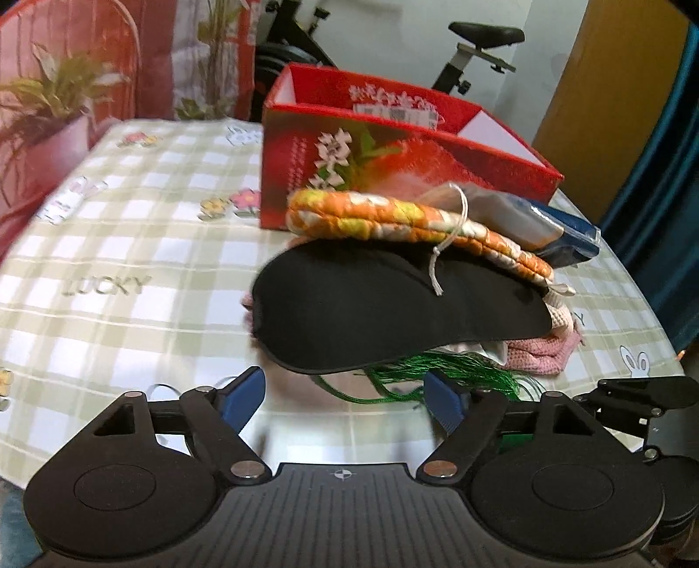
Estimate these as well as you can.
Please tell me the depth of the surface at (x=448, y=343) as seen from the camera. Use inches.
Roughly 6.8 in from the viewpoint.
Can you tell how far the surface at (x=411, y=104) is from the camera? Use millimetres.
The depth is 407 mm.
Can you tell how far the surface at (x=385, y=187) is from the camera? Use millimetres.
Looks like 277 mm.
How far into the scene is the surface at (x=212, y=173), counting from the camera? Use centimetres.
35.9 cm.
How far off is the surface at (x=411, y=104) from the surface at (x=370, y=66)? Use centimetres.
About 91.5 cm apart.
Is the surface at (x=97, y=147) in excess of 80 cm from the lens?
no
